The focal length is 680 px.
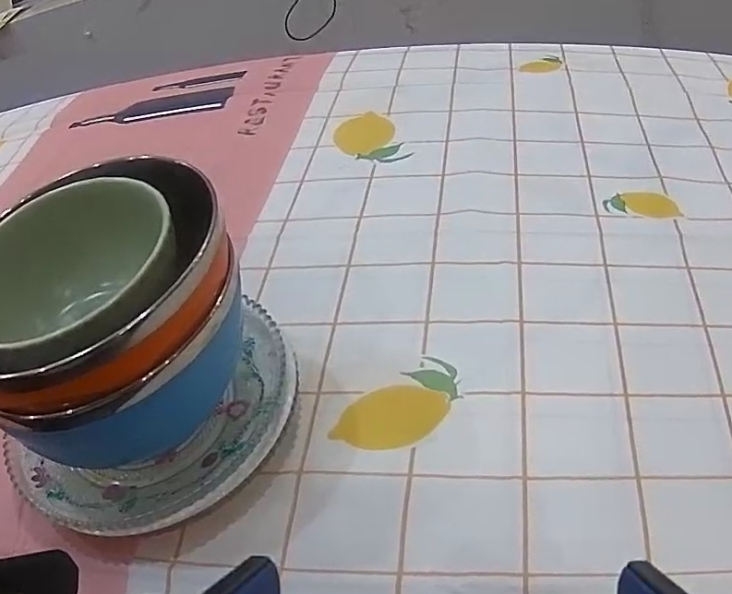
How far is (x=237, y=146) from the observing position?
556 millimetres

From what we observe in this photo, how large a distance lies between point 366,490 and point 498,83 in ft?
1.35

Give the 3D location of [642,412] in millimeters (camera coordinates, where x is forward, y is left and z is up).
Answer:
(306, -130, -53)

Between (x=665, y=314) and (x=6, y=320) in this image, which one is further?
(x=665, y=314)

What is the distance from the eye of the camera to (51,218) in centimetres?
29.4

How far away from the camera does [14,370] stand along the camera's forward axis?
22.2cm

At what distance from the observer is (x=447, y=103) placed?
56.2cm

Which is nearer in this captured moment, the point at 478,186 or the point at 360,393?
the point at 360,393

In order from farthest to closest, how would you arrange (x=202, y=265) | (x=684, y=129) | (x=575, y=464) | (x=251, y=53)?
(x=251, y=53), (x=684, y=129), (x=575, y=464), (x=202, y=265)

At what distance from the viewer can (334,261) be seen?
1.385 ft

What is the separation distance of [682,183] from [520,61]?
0.775ft

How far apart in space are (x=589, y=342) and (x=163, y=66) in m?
1.67

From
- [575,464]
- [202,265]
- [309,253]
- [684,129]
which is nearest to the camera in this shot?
[202,265]

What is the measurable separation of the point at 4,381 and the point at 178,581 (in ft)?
0.38

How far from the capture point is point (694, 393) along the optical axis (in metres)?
0.31

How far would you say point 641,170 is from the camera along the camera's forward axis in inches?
18.09

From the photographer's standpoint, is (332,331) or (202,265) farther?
(332,331)

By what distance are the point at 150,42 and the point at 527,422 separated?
5.584ft

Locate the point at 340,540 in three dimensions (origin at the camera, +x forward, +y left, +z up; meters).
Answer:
(0.279, 0.012, -0.102)

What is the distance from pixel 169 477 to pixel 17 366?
0.10 m

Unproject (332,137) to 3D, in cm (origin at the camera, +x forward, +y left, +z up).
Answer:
(54.1, 2.8, 12.7)

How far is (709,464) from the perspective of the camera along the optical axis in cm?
27.7

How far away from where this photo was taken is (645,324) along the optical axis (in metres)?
0.35
